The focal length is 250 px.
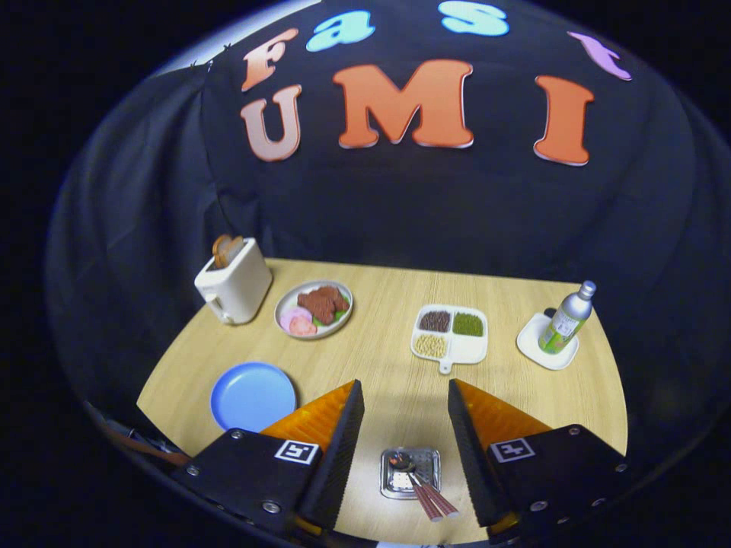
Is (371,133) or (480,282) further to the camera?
(480,282)

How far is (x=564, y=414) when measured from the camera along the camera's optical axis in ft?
0.839

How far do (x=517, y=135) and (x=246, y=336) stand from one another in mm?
842

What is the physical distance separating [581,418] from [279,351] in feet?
2.075

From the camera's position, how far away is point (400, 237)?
73.4 cm

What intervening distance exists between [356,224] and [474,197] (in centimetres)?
37.0

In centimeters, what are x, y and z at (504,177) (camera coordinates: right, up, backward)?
(31.5, 26.9, -48.2)

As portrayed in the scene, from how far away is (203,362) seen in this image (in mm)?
499

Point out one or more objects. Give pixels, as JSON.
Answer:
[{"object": "wire cutlery holder", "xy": [429, 462]}]

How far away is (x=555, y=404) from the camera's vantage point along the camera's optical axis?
28.0 cm

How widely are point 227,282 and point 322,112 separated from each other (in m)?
0.565

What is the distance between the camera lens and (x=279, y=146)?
2.254 ft

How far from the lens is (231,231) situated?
102.4cm

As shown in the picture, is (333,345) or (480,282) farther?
(480,282)

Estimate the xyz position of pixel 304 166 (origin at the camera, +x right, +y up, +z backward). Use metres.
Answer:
(-0.202, 0.384, -0.703)

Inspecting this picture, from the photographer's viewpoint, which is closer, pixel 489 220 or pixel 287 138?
pixel 489 220

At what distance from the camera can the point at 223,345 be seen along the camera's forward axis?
0.543 meters

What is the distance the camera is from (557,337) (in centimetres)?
33.8
